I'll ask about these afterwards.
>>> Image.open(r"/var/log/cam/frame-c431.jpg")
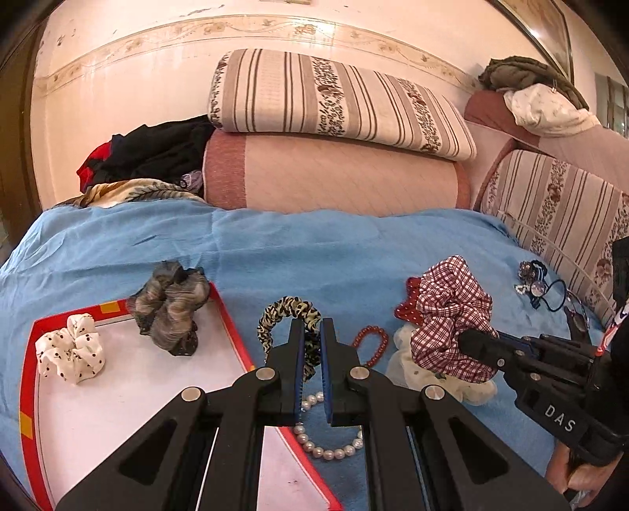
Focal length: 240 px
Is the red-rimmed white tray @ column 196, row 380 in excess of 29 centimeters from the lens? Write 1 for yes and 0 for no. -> 0
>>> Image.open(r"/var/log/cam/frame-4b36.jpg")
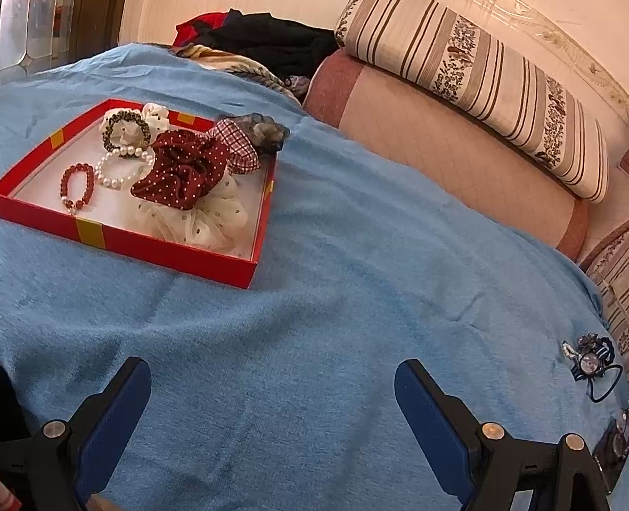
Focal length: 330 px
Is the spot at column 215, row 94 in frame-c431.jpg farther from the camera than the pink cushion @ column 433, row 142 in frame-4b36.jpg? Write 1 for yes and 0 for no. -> 0
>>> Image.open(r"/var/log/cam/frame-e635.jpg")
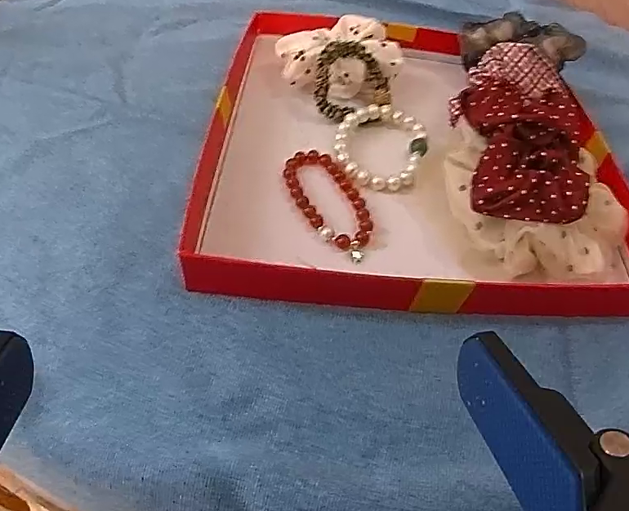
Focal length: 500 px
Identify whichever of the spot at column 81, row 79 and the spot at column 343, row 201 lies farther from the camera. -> spot at column 81, row 79
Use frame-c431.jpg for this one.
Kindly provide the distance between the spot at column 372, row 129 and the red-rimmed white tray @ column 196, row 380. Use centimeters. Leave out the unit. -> 56.1
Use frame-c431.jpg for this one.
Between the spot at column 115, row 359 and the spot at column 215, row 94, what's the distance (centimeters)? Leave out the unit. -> 51.7
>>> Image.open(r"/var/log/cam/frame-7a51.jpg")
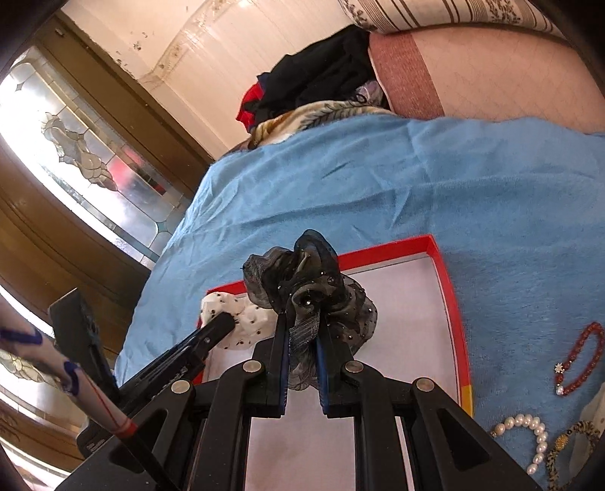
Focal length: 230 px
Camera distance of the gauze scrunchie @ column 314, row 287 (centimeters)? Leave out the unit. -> 10.9
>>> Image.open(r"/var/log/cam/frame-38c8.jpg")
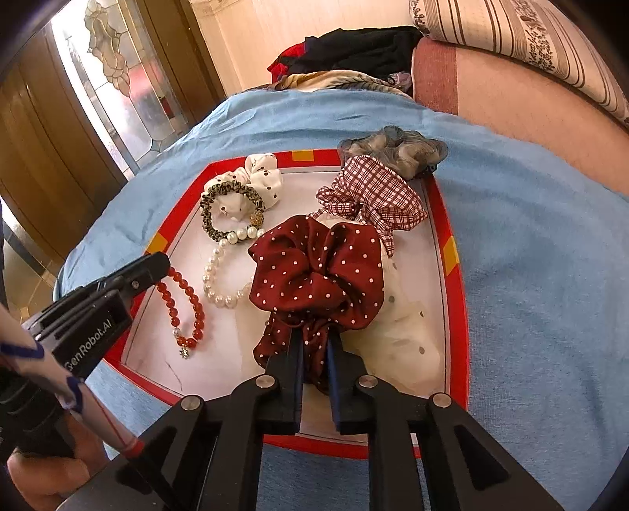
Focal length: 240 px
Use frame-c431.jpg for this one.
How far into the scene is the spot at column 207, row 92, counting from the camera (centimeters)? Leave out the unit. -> 57.3
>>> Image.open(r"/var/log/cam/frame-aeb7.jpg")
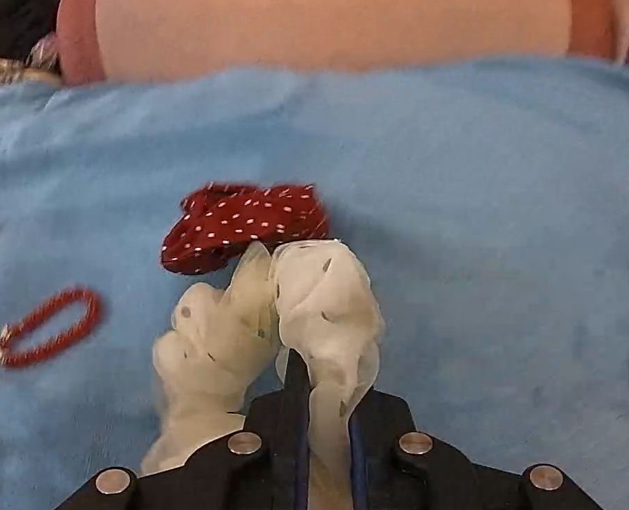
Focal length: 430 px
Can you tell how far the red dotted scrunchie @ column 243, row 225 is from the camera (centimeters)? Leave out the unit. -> 16.9
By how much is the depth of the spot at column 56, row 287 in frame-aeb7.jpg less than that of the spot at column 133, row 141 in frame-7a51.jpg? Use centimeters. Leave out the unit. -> 45.6
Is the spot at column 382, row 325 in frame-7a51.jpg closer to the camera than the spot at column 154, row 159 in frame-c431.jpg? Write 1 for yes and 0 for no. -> 1
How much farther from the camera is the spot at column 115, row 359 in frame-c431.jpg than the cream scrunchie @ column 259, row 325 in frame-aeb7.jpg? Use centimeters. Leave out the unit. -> 3.2
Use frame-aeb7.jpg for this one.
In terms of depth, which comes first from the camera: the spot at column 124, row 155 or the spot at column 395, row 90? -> spot at column 124, row 155
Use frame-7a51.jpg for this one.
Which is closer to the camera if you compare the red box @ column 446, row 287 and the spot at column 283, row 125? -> red box @ column 446, row 287
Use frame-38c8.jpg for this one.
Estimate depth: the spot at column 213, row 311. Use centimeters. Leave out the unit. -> 17.7
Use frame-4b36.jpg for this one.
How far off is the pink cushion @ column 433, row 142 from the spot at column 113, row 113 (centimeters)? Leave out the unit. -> 62.3
